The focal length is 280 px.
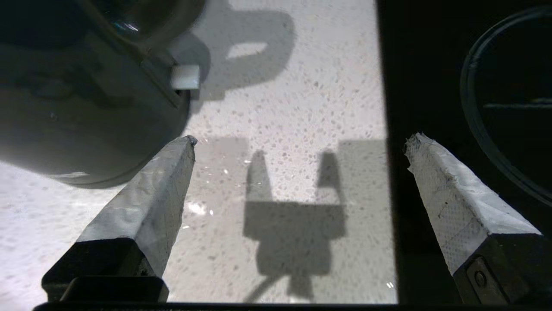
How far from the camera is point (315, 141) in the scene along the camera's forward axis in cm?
22.8

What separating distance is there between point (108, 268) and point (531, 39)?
0.34 meters

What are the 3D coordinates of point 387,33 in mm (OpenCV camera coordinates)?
(100, -115, 254)

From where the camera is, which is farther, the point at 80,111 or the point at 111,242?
the point at 80,111

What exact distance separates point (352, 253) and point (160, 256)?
0.486 ft

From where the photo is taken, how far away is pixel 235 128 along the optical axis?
0.23 metres

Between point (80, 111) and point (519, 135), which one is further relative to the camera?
point (519, 135)

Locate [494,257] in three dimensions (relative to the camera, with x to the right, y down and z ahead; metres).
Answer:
(0.055, 0.024, 0.070)

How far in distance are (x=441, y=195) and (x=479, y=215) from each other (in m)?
0.02

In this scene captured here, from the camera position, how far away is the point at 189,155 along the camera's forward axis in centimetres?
11.9

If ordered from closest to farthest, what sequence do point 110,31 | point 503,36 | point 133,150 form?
point 110,31 < point 133,150 < point 503,36

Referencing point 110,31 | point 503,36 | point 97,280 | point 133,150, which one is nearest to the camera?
point 97,280

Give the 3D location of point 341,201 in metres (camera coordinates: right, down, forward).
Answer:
(0.049, 0.031, 0.213)

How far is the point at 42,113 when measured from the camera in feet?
0.43

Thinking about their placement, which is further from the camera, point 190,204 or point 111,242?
point 190,204

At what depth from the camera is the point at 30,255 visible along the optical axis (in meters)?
0.21

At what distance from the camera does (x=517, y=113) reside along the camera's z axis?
0.22 metres

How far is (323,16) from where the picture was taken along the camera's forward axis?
0.27 meters

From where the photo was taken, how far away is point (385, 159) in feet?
0.73

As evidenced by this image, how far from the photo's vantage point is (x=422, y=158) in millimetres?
110

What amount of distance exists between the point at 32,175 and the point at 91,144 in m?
0.11

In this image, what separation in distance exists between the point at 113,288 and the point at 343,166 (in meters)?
0.18

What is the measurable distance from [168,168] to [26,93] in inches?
3.09
